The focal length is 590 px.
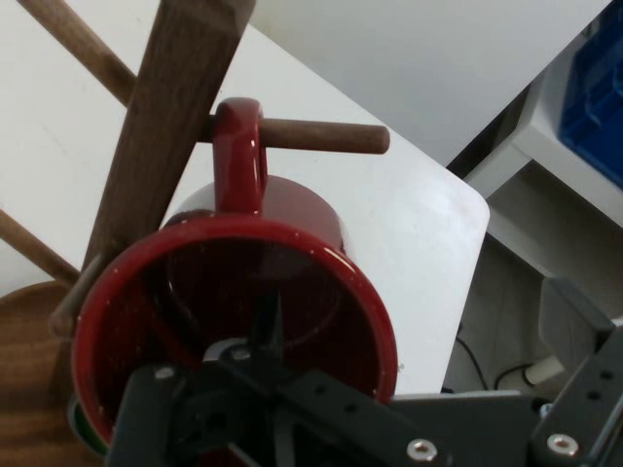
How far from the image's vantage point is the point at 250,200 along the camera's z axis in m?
0.17

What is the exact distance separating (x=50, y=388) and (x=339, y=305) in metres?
0.20

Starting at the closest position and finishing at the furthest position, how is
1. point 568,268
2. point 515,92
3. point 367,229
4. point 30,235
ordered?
point 30,235 < point 367,229 < point 515,92 < point 568,268

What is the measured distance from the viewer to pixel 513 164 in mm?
1114

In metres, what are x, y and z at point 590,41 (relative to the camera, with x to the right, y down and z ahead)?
(0.607, -0.418, 1.296)

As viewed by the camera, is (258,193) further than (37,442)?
No

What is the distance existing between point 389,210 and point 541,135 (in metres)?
0.57

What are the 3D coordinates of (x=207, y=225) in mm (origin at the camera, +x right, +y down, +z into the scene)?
(-29, -2, 163)

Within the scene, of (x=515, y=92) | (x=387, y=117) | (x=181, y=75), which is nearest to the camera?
(x=181, y=75)

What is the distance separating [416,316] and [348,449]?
0.46 meters

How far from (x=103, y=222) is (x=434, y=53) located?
2.933ft

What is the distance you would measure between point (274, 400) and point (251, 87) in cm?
53.2

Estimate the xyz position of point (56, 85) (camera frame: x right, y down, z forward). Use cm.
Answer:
(-21.2, -12.3, 49.5)

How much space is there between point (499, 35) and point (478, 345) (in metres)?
0.68

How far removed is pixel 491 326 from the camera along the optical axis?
137.0cm

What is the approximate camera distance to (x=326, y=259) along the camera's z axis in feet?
0.55

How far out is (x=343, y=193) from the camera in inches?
23.24

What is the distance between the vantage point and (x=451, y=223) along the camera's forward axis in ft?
2.11

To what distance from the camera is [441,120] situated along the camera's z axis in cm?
111.1

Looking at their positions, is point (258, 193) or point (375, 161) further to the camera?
point (375, 161)

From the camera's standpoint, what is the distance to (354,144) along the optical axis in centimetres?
18.0

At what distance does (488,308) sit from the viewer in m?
1.40

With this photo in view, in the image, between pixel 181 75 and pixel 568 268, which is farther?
pixel 568 268
